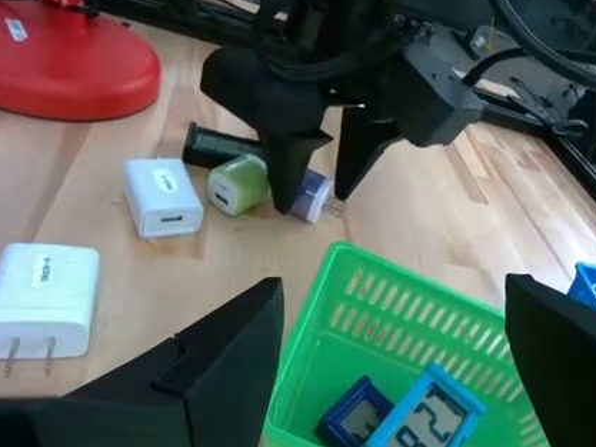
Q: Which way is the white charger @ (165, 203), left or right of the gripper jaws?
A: Left
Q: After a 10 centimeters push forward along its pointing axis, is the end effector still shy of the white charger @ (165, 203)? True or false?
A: True
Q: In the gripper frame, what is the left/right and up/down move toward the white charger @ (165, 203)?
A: 12.4 centimeters to the left / 2.9 centimeters down
